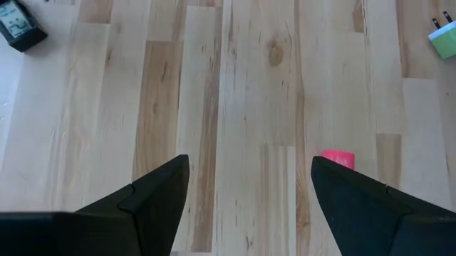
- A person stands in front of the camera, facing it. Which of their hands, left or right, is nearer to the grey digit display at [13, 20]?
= right
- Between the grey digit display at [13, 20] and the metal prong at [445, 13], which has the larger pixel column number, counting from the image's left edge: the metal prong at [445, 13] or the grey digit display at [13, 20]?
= the metal prong
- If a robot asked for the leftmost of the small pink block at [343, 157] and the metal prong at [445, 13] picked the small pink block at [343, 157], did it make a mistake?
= no
